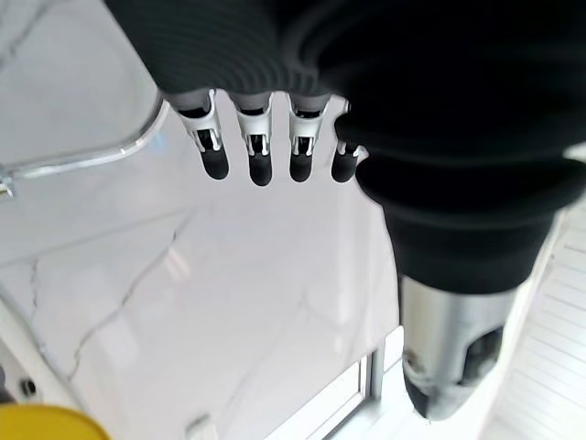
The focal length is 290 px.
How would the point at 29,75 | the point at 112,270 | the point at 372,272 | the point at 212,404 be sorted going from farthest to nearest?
1. the point at 372,272
2. the point at 212,404
3. the point at 112,270
4. the point at 29,75

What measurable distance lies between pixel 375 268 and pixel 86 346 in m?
0.87

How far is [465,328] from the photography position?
6.6 cm

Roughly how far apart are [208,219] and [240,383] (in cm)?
49.6

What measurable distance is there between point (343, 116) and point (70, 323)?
23.90 inches

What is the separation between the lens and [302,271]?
0.81 m

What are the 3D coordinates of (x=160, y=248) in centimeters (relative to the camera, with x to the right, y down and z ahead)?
(-26.2, 2.6, 54.4)

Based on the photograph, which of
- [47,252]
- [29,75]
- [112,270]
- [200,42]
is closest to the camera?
[200,42]

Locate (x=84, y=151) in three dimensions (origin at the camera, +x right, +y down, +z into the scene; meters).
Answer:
(-0.279, -0.110, 0.373)

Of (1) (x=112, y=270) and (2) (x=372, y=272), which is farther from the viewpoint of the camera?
(2) (x=372, y=272)

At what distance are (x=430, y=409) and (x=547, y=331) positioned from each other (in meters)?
3.24

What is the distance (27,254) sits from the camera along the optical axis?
424 mm

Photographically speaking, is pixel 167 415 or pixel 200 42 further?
pixel 167 415

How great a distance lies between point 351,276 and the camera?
3.197 ft

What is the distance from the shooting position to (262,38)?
0.199 ft

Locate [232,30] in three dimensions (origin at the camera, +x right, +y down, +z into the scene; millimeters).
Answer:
(-14, -44, 61)

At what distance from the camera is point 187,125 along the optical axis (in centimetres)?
12.9

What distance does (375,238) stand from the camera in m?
1.00

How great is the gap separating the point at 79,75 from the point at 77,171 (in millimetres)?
136

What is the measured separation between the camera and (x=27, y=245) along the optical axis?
420 millimetres

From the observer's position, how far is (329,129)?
70.9 cm

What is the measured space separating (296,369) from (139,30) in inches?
39.80

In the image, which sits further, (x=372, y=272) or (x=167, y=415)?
(x=372, y=272)
